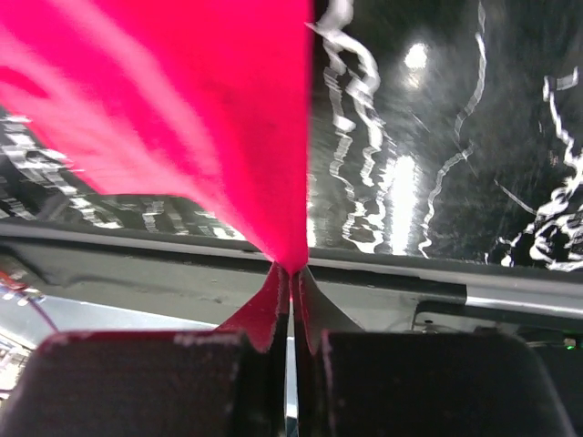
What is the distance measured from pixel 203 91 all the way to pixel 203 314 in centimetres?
28.3

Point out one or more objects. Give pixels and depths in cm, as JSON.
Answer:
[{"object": "red cloth", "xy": [182, 92], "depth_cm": 16.7}]

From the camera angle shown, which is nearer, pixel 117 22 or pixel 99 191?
pixel 117 22

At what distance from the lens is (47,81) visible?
0.601 feet

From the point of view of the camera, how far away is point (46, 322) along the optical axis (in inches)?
23.04

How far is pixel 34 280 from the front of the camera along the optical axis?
43.4 centimetres

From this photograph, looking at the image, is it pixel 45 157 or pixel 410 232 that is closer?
pixel 410 232

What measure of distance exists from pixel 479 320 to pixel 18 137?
0.344 m

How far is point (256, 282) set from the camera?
1.011 feet

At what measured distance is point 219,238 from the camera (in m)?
0.267

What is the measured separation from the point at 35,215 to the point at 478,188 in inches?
13.67

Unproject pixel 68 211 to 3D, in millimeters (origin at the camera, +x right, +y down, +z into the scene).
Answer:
(-187, -9, 291)

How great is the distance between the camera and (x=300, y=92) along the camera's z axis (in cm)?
15.6

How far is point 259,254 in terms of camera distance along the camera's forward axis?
28.8cm

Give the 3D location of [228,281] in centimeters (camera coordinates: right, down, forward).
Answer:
(-6.0, 5.3, 31.9)

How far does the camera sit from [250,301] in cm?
10.1

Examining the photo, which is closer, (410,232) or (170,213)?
(410,232)

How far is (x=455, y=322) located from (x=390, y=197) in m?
0.133
